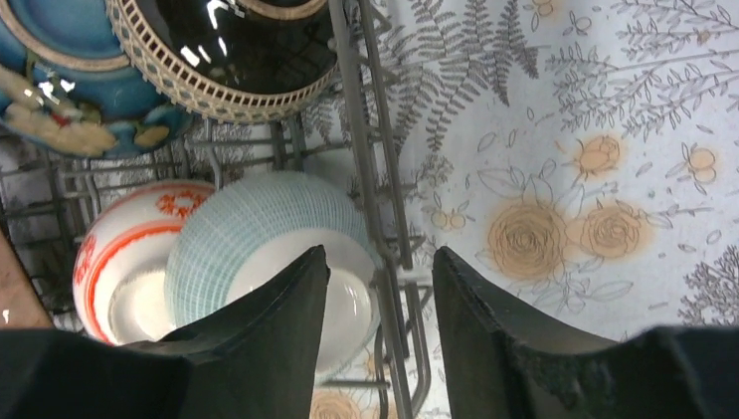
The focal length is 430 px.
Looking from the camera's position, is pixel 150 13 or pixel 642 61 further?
pixel 642 61

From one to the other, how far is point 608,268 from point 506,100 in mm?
101

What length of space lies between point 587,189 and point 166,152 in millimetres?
267

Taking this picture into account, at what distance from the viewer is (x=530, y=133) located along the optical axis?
0.22 meters

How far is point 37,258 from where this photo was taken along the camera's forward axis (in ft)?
1.18

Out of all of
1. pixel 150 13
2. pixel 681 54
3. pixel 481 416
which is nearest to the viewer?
pixel 481 416

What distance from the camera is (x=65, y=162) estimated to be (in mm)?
337

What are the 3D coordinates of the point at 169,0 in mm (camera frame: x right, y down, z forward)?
(-79, -83, 169)

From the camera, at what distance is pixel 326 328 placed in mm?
174

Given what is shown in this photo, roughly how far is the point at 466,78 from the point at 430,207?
73 mm

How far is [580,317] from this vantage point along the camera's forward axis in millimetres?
224

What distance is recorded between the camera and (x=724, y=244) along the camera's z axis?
7.79 inches

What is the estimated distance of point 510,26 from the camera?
21.7 centimetres

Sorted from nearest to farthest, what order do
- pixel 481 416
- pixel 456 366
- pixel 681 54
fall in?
pixel 481 416 → pixel 456 366 → pixel 681 54

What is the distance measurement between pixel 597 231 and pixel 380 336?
0.14 meters

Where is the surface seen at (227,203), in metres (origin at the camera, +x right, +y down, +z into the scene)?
(-0.062, -0.003, 0.188)

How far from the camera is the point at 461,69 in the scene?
228mm

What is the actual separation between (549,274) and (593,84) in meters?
0.10

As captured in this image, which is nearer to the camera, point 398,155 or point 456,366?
point 456,366

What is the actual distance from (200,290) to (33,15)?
13.4 centimetres

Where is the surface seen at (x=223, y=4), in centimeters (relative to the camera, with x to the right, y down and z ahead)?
(-5.8, -8.2, 17.1)

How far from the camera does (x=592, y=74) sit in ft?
0.68

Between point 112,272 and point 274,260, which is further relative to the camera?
point 112,272
